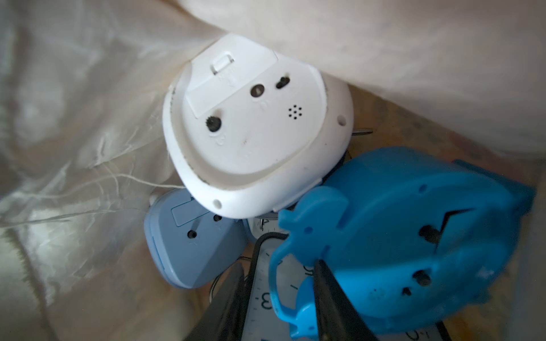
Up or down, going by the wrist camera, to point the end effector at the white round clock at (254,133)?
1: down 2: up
2: up

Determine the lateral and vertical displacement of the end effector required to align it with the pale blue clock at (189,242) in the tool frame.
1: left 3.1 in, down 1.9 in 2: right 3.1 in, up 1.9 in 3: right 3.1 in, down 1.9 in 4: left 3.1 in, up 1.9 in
1: left 3.1 in, down 1.9 in

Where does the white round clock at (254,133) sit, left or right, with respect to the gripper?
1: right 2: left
2: left

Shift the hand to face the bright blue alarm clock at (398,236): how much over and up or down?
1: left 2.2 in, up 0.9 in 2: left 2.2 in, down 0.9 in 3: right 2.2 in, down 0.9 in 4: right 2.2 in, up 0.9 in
4: right 2.2 in, up 0.9 in

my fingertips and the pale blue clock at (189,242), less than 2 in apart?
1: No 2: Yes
1: No

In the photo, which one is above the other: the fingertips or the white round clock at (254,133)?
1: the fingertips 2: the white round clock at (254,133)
2: the white round clock at (254,133)

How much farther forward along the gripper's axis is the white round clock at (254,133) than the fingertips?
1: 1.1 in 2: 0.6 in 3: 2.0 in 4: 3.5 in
1: 1.1 in

